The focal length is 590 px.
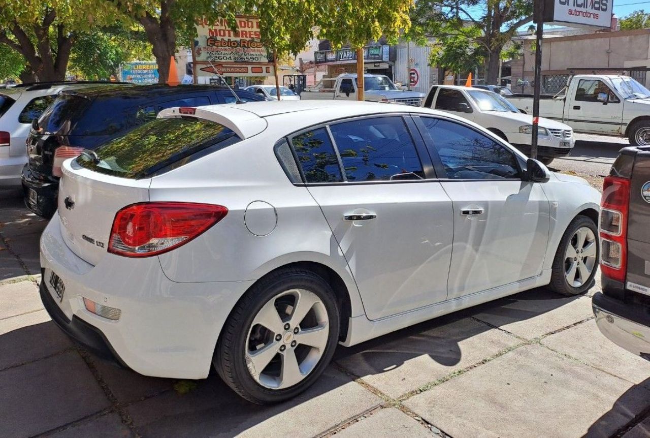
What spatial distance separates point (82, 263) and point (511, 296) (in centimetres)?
342

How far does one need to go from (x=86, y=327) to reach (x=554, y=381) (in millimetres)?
2697

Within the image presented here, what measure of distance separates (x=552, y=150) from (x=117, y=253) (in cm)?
1088

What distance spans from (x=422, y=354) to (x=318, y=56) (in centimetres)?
4207

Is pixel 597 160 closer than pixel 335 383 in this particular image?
No

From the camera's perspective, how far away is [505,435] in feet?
9.89

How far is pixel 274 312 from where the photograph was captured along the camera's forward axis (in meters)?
3.13

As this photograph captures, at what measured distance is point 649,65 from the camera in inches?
1095

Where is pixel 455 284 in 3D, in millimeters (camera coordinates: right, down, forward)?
(880, 441, 3979)

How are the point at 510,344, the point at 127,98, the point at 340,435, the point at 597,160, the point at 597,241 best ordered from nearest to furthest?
the point at 340,435, the point at 510,344, the point at 597,241, the point at 127,98, the point at 597,160

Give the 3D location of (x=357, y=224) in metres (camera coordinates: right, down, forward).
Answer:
(0.19, 0.03, 3.39)

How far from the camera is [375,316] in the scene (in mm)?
3600

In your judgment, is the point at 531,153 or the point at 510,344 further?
the point at 531,153

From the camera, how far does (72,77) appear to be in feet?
166

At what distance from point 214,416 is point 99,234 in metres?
1.15

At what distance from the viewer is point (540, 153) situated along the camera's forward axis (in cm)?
1220

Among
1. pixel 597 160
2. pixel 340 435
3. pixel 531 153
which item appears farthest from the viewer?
pixel 597 160

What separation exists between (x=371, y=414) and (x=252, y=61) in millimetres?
9759

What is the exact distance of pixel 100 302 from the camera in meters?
2.93

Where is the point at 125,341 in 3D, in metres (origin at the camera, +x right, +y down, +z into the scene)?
(-0.98, 0.60, 2.88)

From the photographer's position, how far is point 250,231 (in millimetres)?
2986

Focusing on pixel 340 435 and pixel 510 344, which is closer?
pixel 340 435

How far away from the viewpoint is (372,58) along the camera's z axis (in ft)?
138
